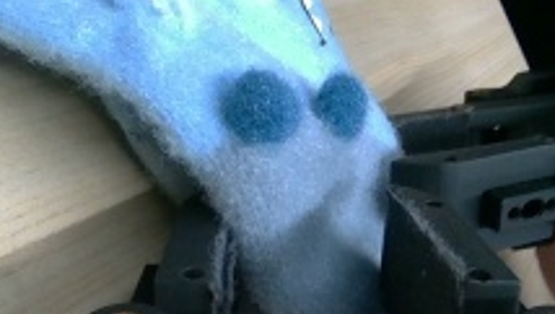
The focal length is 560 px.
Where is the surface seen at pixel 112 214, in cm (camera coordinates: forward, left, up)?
(9.9, 2.9, -1.0)

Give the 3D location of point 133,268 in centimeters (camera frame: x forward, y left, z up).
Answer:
(9.8, 2.6, -2.0)

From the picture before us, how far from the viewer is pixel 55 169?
9.3 centimetres

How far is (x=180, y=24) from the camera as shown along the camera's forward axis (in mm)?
81

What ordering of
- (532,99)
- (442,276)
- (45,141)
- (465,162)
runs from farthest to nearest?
(532,99) > (465,162) > (45,141) > (442,276)

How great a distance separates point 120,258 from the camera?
0.097 m

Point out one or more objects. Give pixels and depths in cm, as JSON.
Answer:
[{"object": "glove", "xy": [232, 55], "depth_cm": 8.4}]

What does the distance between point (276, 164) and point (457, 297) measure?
0.033 m

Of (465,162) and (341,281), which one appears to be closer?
(341,281)

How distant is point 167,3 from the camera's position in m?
0.081

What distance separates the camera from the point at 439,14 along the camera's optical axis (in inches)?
11.22

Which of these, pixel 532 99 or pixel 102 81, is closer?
pixel 102 81

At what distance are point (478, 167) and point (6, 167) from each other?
0.298ft

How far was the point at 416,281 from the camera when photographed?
7.9 centimetres

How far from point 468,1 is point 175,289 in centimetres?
31.2

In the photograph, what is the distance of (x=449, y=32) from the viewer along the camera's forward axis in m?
0.288

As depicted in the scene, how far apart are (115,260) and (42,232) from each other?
1.4 centimetres

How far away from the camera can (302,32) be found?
121mm
